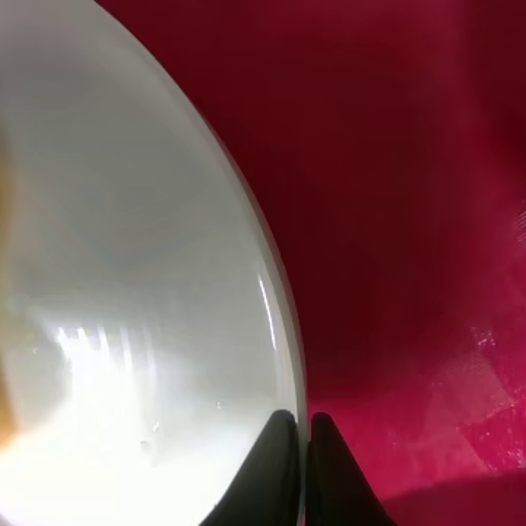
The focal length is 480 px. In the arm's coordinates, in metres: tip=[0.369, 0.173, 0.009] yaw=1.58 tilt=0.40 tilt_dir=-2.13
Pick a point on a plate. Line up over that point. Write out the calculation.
Plate: at (143, 272)
Going straight down, the gripper lands at: (321, 399)
Gap right in the picture ≈ -0.043 m
Gap up in the picture ≈ 0.028 m
Picture right, in the arm's axes = (cos(yaw), sin(yaw)) = (cos(1.58), sin(1.58)) = (-0.009, 1.000)
Picture up, in the arm's axes = (-sin(yaw), cos(yaw)) = (-1.000, -0.009)
Move = gap right * picture right + gap up * picture up = -0.043 * (-0.009, 1.000) + 0.028 * (-1.000, -0.009) = (-0.028, -0.043) m
New position = tip + move = (0.369, 0.173) + (-0.028, -0.043) = (0.341, 0.130) m
Length of the move = sqrt((-0.028)^2 + (-0.043)^2) = 0.051 m
Lined up before the move (within 0.02 m)? 0.051 >= 0.02, so no
